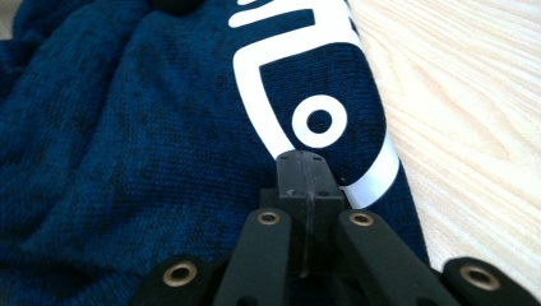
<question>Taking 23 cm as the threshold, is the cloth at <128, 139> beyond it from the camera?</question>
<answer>No.</answer>
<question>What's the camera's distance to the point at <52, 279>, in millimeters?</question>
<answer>About 89 mm.</answer>
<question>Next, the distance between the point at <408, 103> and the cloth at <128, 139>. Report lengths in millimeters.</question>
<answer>About 137 mm.</answer>
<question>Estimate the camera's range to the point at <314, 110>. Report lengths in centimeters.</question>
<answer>About 12.4 cm.</answer>
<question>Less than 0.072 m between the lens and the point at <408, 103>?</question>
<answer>No.</answer>
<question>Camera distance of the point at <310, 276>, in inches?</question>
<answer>About 3.3 in.</answer>
